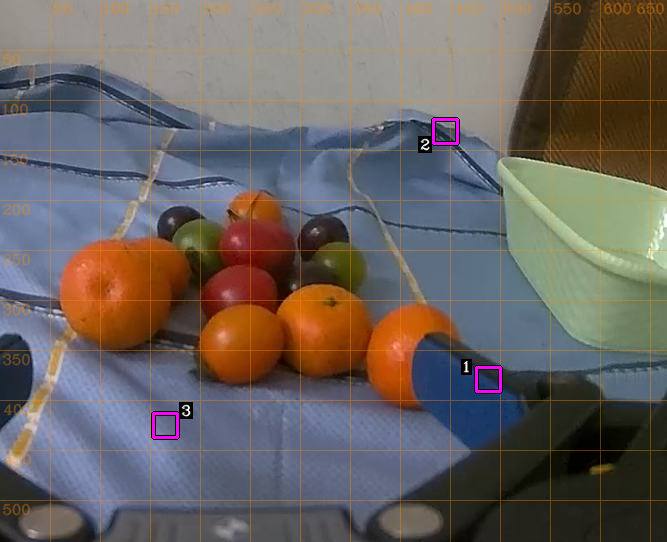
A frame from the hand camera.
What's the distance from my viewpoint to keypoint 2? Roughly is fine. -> 487 millimetres
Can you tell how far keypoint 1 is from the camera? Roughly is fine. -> 112 millimetres
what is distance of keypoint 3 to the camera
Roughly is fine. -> 188 millimetres
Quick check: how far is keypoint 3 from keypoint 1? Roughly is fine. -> 116 millimetres
